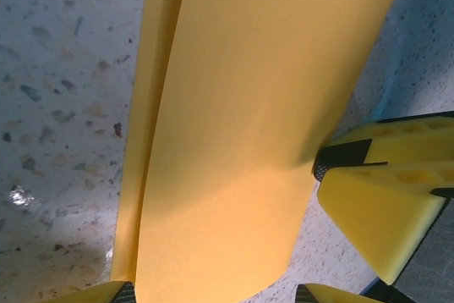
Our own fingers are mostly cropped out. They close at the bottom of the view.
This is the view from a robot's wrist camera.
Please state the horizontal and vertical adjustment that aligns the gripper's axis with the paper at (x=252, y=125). right 1.2 cm / up 3.9 cm
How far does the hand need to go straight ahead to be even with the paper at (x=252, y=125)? 3.5 cm
